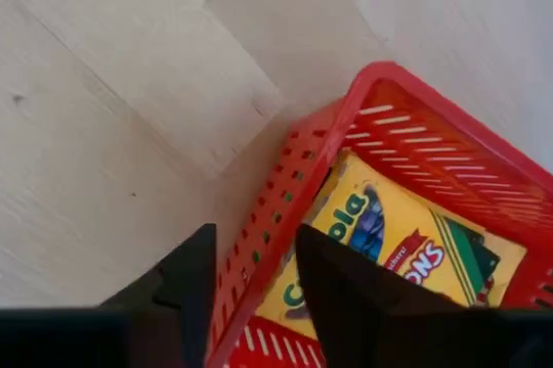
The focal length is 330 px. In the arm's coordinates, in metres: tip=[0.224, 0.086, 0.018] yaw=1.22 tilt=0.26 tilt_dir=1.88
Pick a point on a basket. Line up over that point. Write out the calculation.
Basket: pixel (409, 132)
Where the gripper would land: (261, 238)
Gap right in the image: about 0.045 m
Gap up in the image: about 0.035 m
Image right, in the arm's axes = (cos(yaw), sin(yaw)) = (cos(1.22), sin(1.22)) = (0.344, 0.939)
Image up, in the arm's axes = (-sin(yaw), cos(yaw)) = (-0.939, 0.344)
Move = gap right * image right + gap up * image up = 0.045 * (0.344, 0.939) + 0.035 * (-0.939, 0.344) = (-0.017, 0.054) m
Goal = tip + move = (0.224, 0.086) + (-0.017, 0.054) = (0.207, 0.140) m
Distance to move = sqrt((-0.017)^2 + 0.054^2) = 0.057 m
Already lined up (within 0.02 m)? 0.057 >= 0.02, so no
